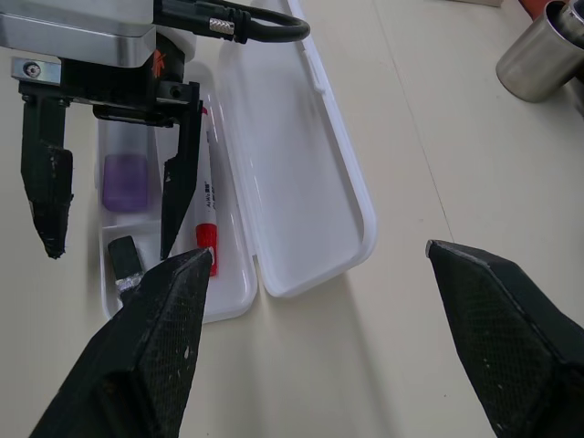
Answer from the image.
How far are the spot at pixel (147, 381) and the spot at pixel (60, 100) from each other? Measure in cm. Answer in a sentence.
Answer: The segment joining the spot at pixel (147, 381) and the spot at pixel (60, 100) has a length of 14.5cm.
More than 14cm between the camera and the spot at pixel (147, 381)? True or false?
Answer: False
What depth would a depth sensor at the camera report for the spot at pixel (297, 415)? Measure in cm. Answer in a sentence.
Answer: The image puts the spot at pixel (297, 415) at a depth of 21.0cm.
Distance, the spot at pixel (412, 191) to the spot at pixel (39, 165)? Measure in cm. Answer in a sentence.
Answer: Going straight from the spot at pixel (412, 191) to the spot at pixel (39, 165) covers 26.2cm.
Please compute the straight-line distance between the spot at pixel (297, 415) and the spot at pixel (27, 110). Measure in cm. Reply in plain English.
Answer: Straight-line distance, the spot at pixel (297, 415) to the spot at pixel (27, 110): 20.8cm.
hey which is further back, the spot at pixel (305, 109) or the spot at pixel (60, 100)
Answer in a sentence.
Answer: Measured from the camera, the farther of the spot at pixel (305, 109) and the spot at pixel (60, 100) is the spot at pixel (305, 109).
